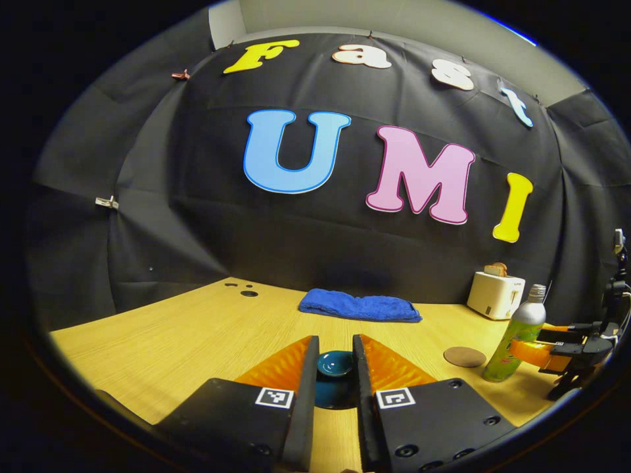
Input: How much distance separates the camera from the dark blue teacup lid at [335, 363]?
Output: 10.2 cm.
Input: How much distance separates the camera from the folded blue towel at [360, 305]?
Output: 55.3 cm.
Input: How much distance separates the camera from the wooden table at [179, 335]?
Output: 26.1 cm.
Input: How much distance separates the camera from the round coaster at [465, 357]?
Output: 24.9 cm.
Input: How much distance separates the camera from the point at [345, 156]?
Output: 58.6 cm.
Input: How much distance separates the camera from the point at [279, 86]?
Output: 56.8 cm.
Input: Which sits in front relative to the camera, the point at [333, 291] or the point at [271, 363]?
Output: The point at [271, 363].
